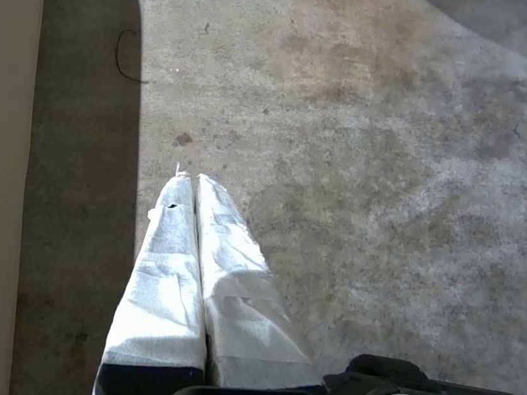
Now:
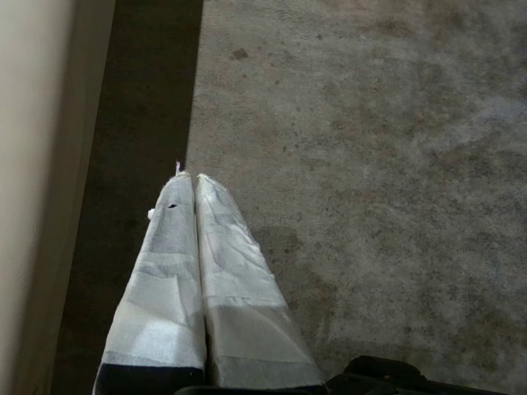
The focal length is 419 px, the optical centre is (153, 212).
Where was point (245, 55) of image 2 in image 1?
[189, 140]
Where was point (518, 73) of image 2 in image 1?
[472, 131]
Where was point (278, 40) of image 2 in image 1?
[222, 120]
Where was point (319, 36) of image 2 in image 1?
[265, 111]
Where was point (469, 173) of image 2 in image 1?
[430, 243]
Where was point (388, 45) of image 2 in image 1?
[337, 114]
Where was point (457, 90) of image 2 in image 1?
[412, 155]
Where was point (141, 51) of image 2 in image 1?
[78, 146]
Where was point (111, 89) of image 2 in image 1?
[50, 191]
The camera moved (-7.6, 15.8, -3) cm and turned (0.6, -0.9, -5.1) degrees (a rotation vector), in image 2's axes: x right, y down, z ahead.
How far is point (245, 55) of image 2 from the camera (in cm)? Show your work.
In image 1: (189, 140)
Lens distortion: small
With the camera's turn undone = (189, 140) rotated by (-0.6, 0.9, 5.1) degrees = (202, 148)
Disparity in y = 148 - 55 = 93 px
Pixels from centre = 148 - 212 = -64 px
Depth = (focal length * move down - pixels from centre * move ahead) / disparity = (419 * 15.8 - (-64) * (-3)) / 93 = (6620.2 - 192) / 93 = 6428.2 / 93 = 69.1 cm
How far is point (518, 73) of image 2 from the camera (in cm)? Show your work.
In image 1: (472, 131)
Lens distortion: too large to triangulate
Depth ~ 69.8 cm
